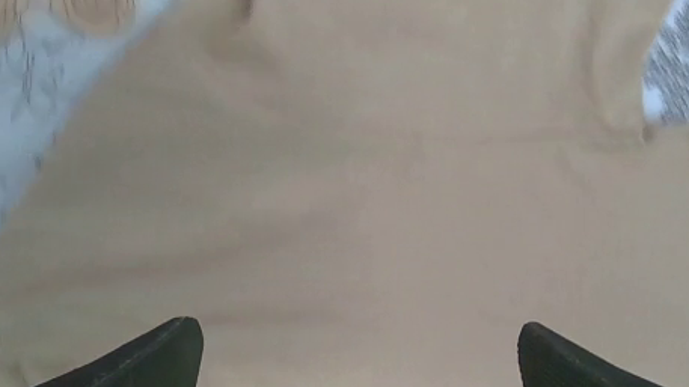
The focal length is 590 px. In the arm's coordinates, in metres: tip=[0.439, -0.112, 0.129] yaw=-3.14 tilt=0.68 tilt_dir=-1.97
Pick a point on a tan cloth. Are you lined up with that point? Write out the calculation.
Tan cloth: at (267, 184)
Where the gripper would land if lowered vertically: (282, 243)
Error right in the picture ≈ -0.005 m
Error up in the picture ≈ 0.025 m
Picture right, in the arm's axes = (cos(yaw), sin(yaw)) = (cos(-3.14), sin(-3.14)) = (-1.000, -0.002)
Picture up, in the arm's axes = (-sin(yaw), cos(yaw)) = (0.002, -1.000)
Move = error right × picture right + error up × picture up = -0.005 × (-1.000, -0.002) + 0.025 × (0.002, -1.000) = (0.005, -0.025) m
Goal = tip + move = (0.439, -0.112) + (0.005, -0.025) = (0.444, -0.137) m
Distance to move = √(0.005² + (-0.025)²) = 0.025 m
Lined up (within 0.02 m)? 0.025 ≥ 0.02, so no
